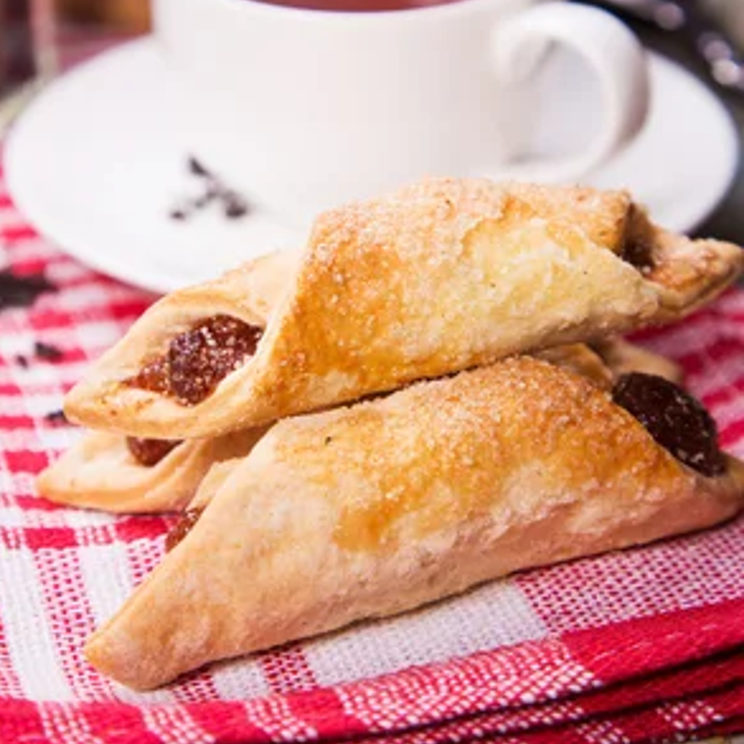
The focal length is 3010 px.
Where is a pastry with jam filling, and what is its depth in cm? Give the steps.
Pixel: (189, 463)
Opposite edges: (41, 493), (671, 361)
Span in pixels = √((671 − 41)² + (493 − 361)²) = 644 px
Physical span ≈ 12.0 cm
Distance = focal length × physical span ÷ span in pixels = 3010 × 12.0 ÷ 644 = 56.1 cm
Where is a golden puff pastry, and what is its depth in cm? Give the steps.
Pixel: (394, 303)
Opposite edges: (69, 394), (735, 247)
Span in pixels = √((735 − 69)² + (394 − 247)²) = 682 px
Physical span ≈ 12.3 cm
Distance = focal length × physical span ÷ span in pixels = 3010 × 12.3 ÷ 682 = 54.3 cm
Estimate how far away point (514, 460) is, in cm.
53.9
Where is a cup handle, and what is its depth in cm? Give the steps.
Pixel: (600, 62)
Opposite edges: (557, 3), (603, 161)
Span in pixels = √((603 − 557)² + (161 − 3)²) = 165 px
Physical span ≈ 3.3 cm
Distance = focal length × physical span ÷ span in pixels = 3010 × 3.3 ÷ 165 = 60.2 cm
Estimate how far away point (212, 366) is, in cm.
54.6
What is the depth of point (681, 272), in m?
0.561
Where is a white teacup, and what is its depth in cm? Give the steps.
Pixel: (379, 67)
Opposite edges: (156, 26), (643, 57)
Span in pixels = √((643 − 156)² + (57 − 26)²) = 488 px
Physical span ≈ 10.2 cm
Distance = focal length × physical span ÷ span in pixels = 3010 × 10.2 ÷ 488 = 62.9 cm
